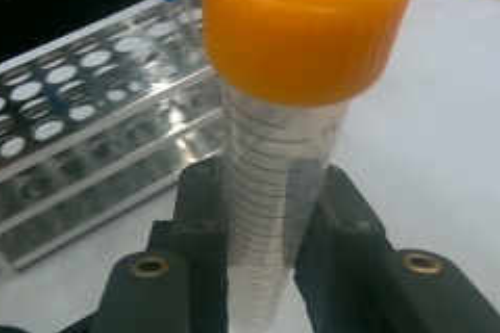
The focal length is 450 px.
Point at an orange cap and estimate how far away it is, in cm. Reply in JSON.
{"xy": [303, 9], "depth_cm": 4.3}
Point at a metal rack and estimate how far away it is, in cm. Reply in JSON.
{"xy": [90, 121], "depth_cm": 23.9}
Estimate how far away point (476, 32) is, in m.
0.35
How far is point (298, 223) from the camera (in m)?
0.08
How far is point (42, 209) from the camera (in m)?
0.25
